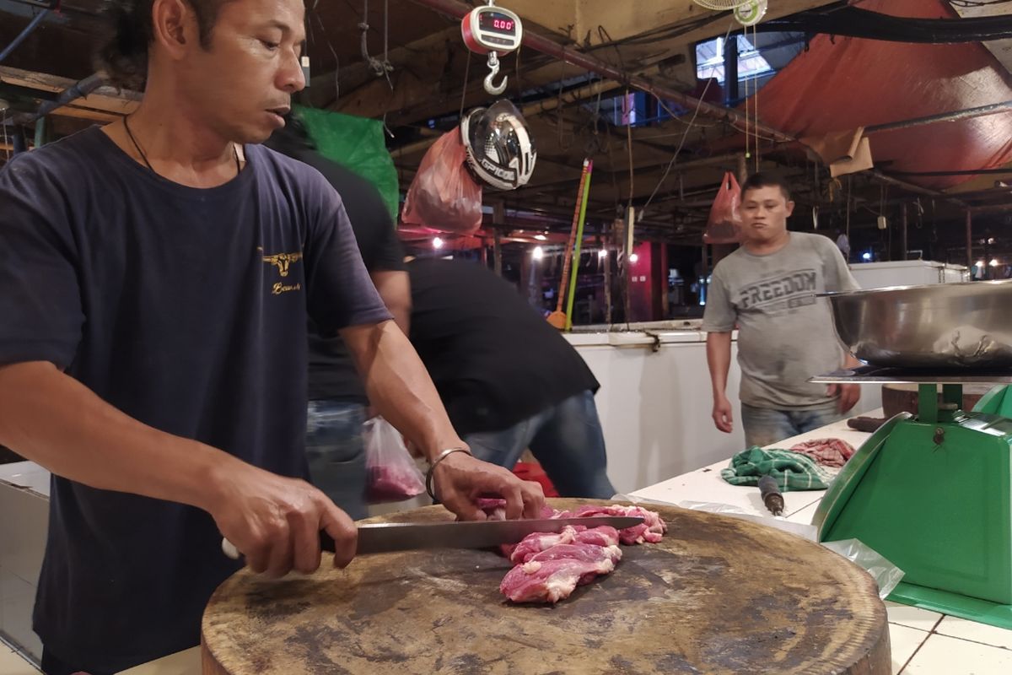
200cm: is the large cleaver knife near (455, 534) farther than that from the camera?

No

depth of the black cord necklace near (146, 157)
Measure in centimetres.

96.4cm

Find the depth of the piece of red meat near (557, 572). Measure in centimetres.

89.5cm

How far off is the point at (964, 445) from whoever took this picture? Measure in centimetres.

101.4cm

